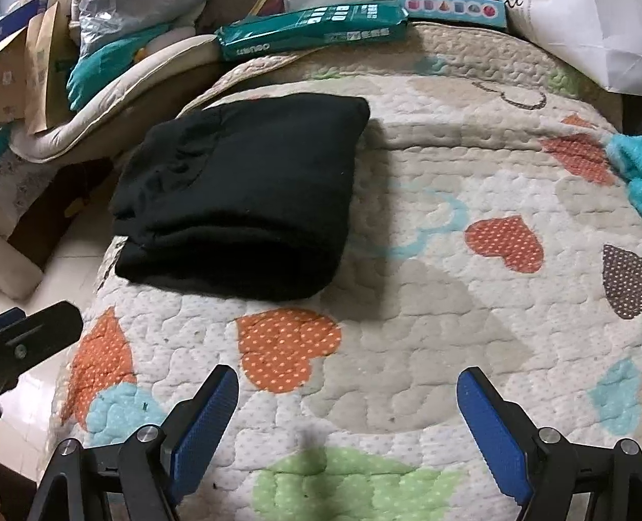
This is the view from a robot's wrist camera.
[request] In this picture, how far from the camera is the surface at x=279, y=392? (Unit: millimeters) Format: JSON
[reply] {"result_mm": 155}
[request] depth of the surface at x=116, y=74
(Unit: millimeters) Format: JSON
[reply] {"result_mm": 450}
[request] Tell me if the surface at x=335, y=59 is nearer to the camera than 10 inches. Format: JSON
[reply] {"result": false}
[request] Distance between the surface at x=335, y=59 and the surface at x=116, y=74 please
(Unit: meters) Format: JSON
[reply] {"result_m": 0.432}
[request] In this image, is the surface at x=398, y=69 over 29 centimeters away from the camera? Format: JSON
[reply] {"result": true}
